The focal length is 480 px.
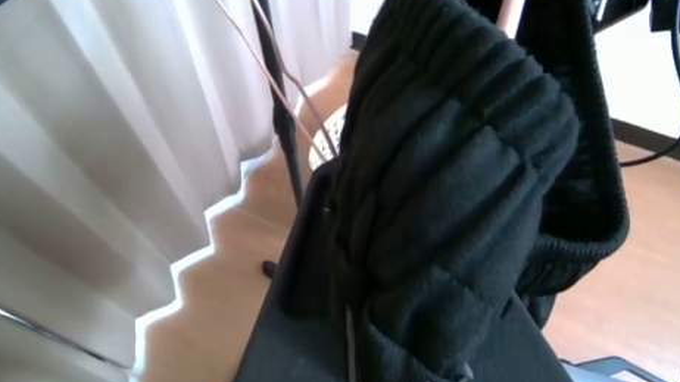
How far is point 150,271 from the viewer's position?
1.333 meters

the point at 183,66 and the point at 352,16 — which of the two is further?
the point at 352,16

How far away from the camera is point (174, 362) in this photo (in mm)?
1345

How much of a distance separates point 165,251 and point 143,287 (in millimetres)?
113

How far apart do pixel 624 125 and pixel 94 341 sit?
173.0cm

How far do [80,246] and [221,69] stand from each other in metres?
0.554

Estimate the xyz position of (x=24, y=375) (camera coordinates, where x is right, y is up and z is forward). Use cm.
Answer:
(-69.2, -40.5, 103.1)

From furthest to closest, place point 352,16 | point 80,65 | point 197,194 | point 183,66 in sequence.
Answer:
point 352,16 → point 197,194 → point 183,66 → point 80,65

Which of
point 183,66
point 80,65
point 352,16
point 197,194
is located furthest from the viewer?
point 352,16

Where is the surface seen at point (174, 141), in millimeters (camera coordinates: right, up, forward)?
(-418, 124, 1207)

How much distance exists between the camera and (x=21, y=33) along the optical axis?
0.742m

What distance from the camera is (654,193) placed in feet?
5.003

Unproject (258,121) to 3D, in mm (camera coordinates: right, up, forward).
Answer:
(-266, 225, 1556)

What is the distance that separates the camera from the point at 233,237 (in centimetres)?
155.2

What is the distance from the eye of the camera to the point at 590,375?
98.8 centimetres

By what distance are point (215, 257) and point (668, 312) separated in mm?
1327

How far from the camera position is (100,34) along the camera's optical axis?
0.873 m

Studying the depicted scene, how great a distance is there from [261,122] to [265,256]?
439 mm

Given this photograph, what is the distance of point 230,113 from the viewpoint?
1.387 meters

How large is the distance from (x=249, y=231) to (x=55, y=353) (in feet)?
2.104

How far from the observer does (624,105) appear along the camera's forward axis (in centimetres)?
155.5

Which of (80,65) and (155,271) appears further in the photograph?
(155,271)

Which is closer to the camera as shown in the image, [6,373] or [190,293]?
[6,373]
